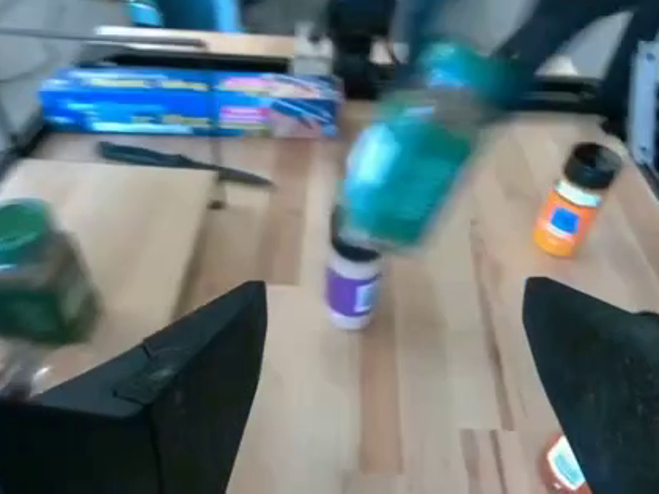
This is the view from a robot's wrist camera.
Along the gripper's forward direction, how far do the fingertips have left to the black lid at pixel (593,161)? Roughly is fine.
35 cm
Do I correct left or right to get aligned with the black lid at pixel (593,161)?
right
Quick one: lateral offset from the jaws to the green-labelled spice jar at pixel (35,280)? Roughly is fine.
left: 20 cm
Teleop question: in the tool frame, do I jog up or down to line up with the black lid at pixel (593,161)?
down
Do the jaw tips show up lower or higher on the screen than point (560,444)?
higher
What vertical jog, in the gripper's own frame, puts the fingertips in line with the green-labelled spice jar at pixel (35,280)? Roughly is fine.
down: 9 cm
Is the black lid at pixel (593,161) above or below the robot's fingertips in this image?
above
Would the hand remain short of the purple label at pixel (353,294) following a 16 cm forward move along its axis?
yes
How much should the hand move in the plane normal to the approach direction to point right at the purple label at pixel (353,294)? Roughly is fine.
left: 1 cm, then down: 14 cm
